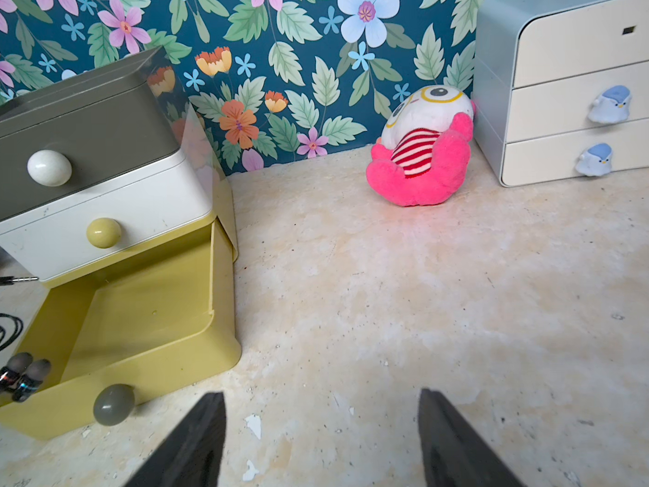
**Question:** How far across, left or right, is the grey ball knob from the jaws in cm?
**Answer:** left by 16.1

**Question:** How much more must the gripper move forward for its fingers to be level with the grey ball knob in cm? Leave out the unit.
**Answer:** 10.1

